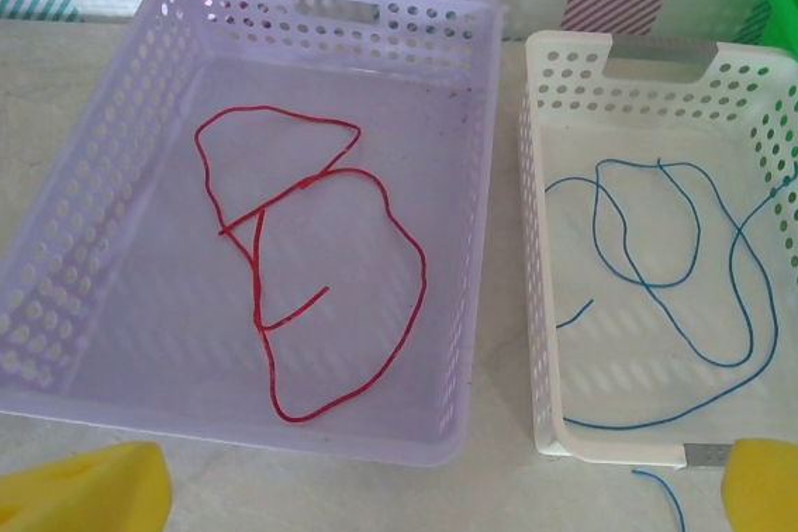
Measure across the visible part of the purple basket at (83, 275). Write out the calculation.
Physical size ~ 25.2 cm
Edge pixels: (47, 179), (483, 234)
Size in pixels = sqrt((483 - 47)**2 + (234 - 179)**2) = 439 px
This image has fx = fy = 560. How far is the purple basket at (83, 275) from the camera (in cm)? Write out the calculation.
Depth = focal length * physical size / size in pixels = 560 * 25.2 / 439 = 32.1 cm
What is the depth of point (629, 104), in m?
0.447
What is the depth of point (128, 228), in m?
0.387
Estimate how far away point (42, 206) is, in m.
0.307
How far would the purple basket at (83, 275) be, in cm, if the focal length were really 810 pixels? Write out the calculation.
Depth = focal length * physical size / size in pixels = 810 * 25.2 / 439 = 46.5 cm
